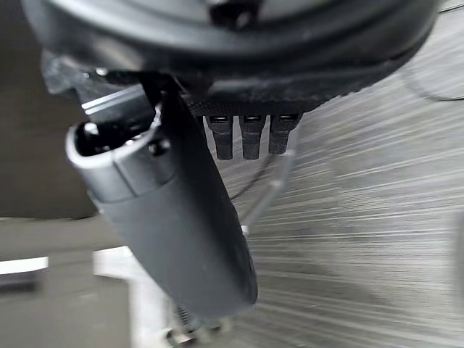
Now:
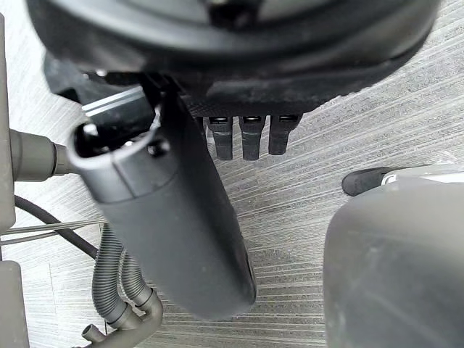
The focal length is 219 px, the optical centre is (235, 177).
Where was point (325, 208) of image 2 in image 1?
[425, 243]
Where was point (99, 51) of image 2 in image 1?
on the gripper
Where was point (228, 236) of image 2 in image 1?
on the gripper
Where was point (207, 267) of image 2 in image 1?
on the gripper
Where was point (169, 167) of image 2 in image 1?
on the gripper
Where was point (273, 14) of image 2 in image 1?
on the gripper
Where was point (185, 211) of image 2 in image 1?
on the gripper
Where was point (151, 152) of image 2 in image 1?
on the gripper
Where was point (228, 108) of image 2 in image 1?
on the gripper
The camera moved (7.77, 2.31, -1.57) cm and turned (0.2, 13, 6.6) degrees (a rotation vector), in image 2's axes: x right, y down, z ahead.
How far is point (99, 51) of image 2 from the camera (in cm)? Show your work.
In image 1: it moves with the camera, so can't triangulate
Depth by eye ~ 4.3 cm
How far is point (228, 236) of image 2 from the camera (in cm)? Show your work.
In image 1: it moves with the camera, so can't triangulate
Depth by eye ~ 6.9 cm
